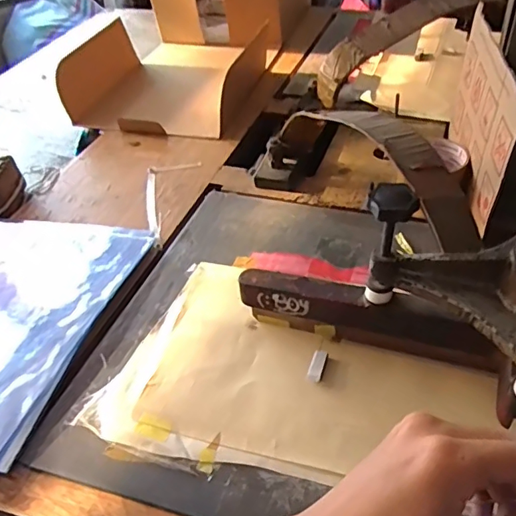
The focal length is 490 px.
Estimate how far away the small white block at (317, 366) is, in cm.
43.7
